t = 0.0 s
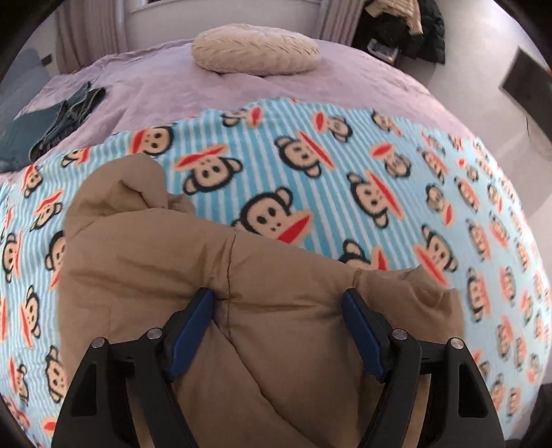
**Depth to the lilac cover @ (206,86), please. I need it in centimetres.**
35.9

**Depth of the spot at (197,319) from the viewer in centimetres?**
8.3

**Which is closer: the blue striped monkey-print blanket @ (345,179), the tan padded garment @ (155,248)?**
tan padded garment

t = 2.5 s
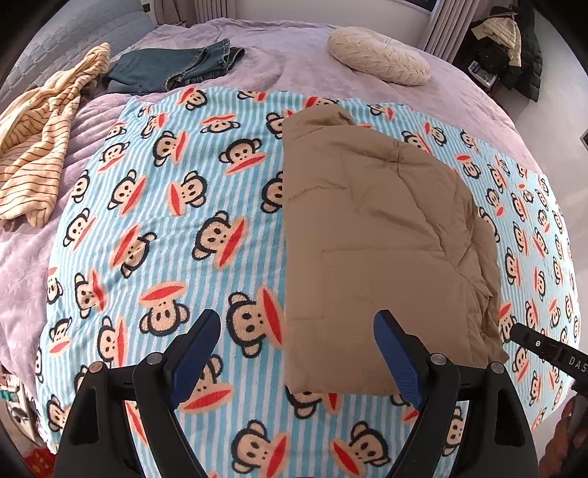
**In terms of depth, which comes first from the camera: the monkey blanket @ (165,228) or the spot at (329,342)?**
spot at (329,342)

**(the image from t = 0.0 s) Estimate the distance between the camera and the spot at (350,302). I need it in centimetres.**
9.6

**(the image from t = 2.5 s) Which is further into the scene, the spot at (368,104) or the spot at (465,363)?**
spot at (368,104)

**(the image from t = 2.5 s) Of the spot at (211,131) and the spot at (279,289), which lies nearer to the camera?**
spot at (279,289)

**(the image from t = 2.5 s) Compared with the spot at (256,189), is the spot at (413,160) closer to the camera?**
Yep

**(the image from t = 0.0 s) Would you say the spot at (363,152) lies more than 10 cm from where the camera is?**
Yep

